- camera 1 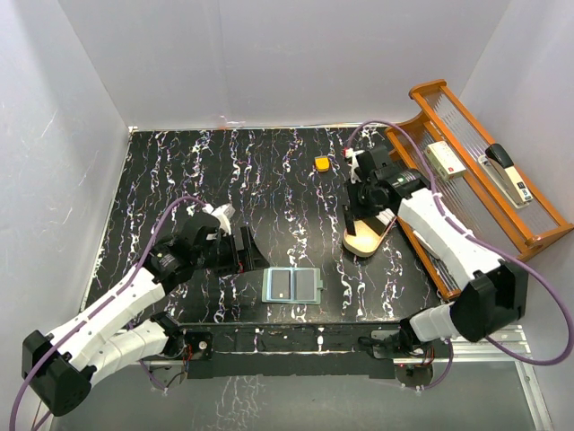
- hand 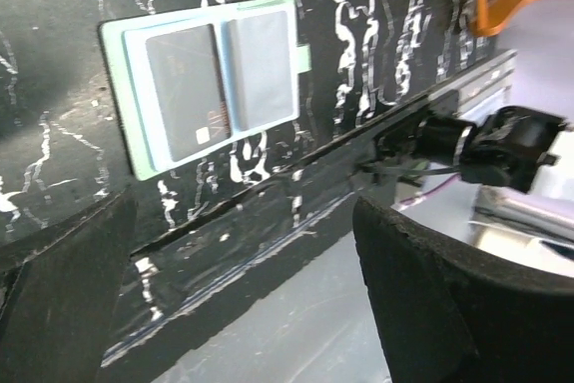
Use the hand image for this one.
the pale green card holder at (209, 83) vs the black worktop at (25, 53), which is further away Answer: pale green card holder
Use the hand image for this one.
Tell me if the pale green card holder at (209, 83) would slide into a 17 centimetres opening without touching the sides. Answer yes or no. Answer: yes
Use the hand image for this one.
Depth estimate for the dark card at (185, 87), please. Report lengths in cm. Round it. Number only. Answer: 26
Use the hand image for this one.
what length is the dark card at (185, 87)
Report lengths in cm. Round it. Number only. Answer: 8
